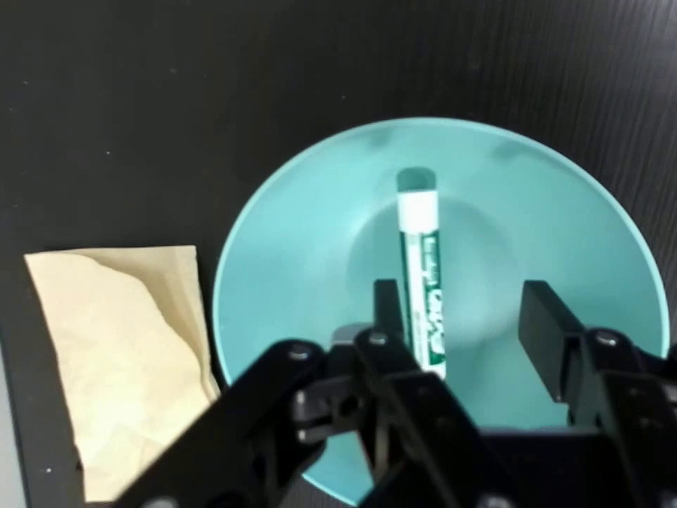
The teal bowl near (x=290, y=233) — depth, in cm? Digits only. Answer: 25.6
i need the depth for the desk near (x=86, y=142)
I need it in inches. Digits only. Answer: 11.8
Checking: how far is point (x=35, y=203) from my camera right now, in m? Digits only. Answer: 0.320
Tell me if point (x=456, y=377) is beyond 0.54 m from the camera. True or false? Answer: False
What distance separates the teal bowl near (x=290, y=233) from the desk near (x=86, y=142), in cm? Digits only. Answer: 13.6
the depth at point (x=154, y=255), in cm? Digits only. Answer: 30.7
